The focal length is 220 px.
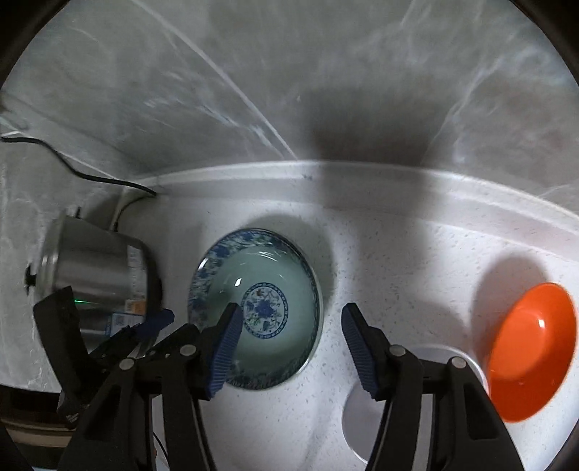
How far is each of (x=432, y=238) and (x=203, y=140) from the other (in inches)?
9.34

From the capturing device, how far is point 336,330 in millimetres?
197

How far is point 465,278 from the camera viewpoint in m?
0.152

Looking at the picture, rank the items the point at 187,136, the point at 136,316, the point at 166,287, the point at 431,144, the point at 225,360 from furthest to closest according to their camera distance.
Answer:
the point at 166,287 > the point at 136,316 > the point at 187,136 > the point at 431,144 > the point at 225,360

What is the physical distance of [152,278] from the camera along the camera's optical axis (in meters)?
0.313

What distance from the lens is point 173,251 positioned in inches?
13.35

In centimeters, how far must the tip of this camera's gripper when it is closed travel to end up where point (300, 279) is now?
8.0

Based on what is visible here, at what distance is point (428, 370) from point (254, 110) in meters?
0.178

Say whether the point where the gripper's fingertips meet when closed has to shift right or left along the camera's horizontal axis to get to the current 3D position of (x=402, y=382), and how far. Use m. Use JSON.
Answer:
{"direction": "right", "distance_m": 0.036}

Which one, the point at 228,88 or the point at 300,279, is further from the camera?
the point at 300,279

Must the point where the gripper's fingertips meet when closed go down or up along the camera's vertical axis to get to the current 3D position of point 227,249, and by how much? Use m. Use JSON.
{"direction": "up", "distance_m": 0.039}

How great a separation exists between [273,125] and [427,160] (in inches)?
4.54

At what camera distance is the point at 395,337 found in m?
0.171

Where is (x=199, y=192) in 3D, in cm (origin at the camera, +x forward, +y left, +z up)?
(31.1, 14.0, 9.1)

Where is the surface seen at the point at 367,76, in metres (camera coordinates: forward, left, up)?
(0.081, -0.039, 0.089)

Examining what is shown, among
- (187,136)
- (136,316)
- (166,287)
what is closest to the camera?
(187,136)

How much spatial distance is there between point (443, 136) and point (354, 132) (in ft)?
0.199

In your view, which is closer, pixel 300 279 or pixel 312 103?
pixel 312 103

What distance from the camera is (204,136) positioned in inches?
6.95

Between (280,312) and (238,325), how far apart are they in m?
0.111

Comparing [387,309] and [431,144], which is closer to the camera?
[431,144]

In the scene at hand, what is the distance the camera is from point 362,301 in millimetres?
192

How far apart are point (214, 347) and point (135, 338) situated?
10.5 cm

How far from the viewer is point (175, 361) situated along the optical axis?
66 mm

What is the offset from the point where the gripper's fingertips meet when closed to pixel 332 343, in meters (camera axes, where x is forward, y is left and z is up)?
(0.066, -0.038, -0.050)

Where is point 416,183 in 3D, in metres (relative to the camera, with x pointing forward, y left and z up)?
(0.141, -0.095, 0.052)

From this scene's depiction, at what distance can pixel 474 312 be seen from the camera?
0.141 m
